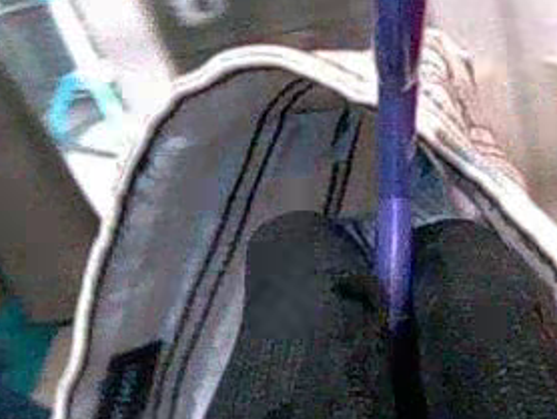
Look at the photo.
Prompt: Taking depth into account, what's the distance between the spot at pixel <121, 353> and the spot at pixel <219, 137> in centimeters?
Response: 4.6 centimeters

Prompt: How far into the scene is the spot at pixel <259, 283>, counting from the camera in centimeters?
Response: That's 8.0 centimeters.

Prompt: how far away is the spot at pixel <439, 285> from the camera in this shot
Measure in centimeters.
Response: The depth is 7.7 centimeters.

Prompt: Which one's further back, the spot at pixel <525, 81> or the spot at pixel <435, 235>?
Response: The spot at pixel <525, 81> is the more distant one.

Prompt: From where the camera stands, is the spot at pixel <121, 353> or the spot at pixel <463, 159> closer?
Response: Pretty sure it's the spot at pixel <463, 159>.

